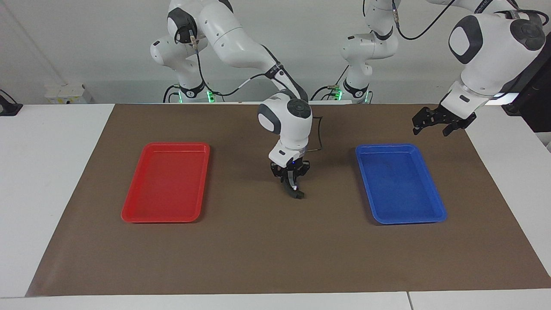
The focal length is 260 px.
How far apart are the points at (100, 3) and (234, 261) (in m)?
1.543
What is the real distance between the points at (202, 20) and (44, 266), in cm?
88.7
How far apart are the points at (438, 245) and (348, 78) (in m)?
0.825
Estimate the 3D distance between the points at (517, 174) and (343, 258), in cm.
81.5
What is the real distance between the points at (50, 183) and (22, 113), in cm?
45.0
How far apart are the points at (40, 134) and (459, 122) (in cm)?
154.5
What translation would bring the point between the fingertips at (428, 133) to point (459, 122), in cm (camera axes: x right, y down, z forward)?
6.4, -2.7, -4.2
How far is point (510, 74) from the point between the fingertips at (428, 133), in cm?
27.6
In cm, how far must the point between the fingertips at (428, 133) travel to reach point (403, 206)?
29.4
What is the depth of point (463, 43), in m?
0.583
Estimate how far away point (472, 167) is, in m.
1.056
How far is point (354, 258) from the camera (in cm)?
84.6
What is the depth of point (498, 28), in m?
0.527
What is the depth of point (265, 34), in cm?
162.8
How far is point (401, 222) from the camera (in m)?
0.907
